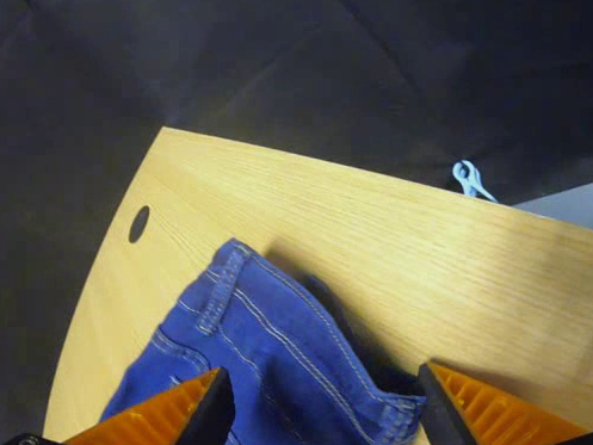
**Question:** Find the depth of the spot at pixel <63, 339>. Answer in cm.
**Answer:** 56 centimetres.

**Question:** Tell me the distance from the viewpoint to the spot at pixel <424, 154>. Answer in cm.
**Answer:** 77 centimetres.

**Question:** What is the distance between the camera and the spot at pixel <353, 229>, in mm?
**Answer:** 200 millimetres.

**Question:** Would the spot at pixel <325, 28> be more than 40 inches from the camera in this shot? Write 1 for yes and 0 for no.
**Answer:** 0

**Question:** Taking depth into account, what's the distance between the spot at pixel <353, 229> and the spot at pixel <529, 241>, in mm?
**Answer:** 92 millimetres.

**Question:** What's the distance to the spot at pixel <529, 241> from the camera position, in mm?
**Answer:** 131 millimetres.

